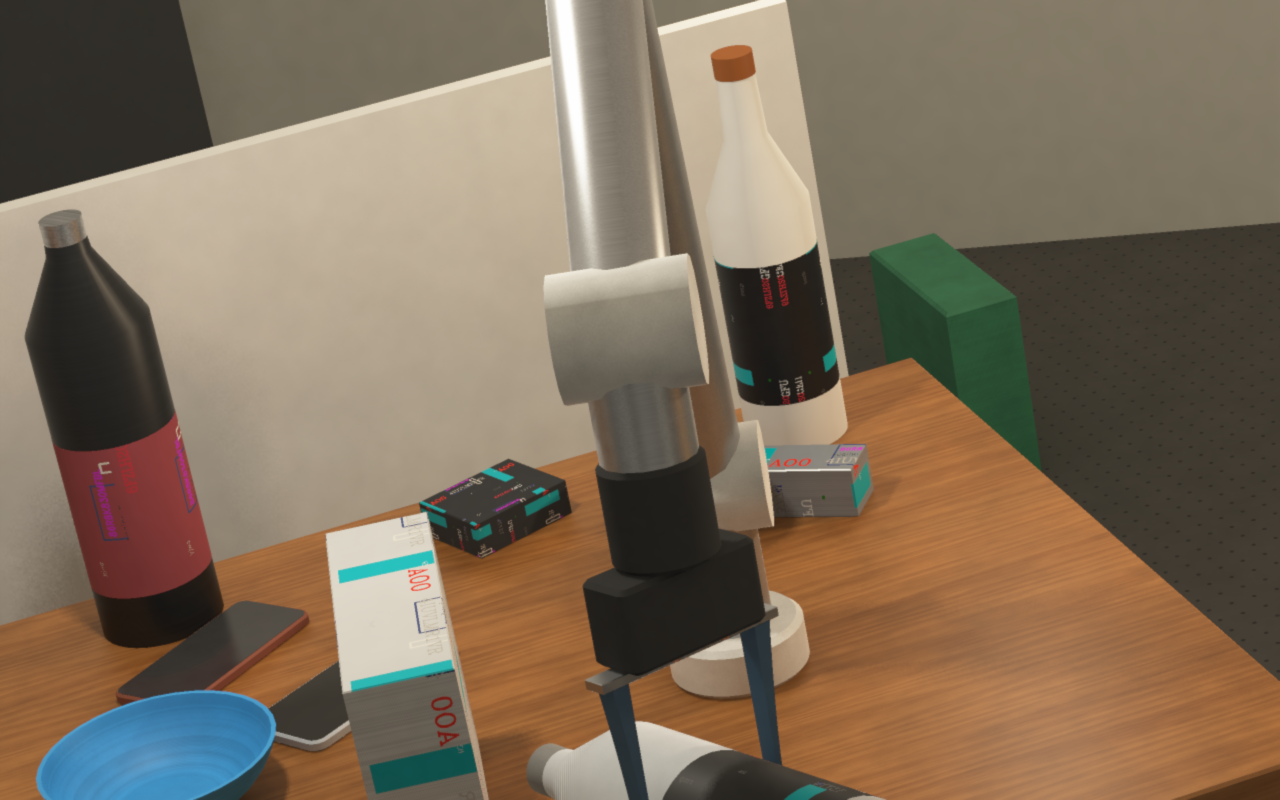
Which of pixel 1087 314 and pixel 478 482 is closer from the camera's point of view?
pixel 478 482

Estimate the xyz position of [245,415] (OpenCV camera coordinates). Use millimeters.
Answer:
(-313, 12, 2772)

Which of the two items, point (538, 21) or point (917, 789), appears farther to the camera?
point (538, 21)

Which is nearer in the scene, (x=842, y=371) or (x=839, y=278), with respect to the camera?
(x=842, y=371)

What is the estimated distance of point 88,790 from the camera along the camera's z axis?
2.261m

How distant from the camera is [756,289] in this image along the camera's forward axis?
2.523 metres

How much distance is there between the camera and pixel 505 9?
15.663ft

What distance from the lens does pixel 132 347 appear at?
239.2cm

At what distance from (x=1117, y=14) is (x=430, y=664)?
2775 millimetres

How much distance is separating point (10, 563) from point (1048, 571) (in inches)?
34.48

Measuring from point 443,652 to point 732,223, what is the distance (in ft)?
1.939

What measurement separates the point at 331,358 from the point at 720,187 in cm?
42.0

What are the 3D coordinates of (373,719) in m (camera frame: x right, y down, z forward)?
(-0.152, 0.182, 1.998)

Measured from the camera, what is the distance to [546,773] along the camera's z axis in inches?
79.08

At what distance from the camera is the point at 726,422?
7.169 ft

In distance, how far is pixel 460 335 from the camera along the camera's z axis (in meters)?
2.804

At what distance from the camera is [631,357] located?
5.900ft
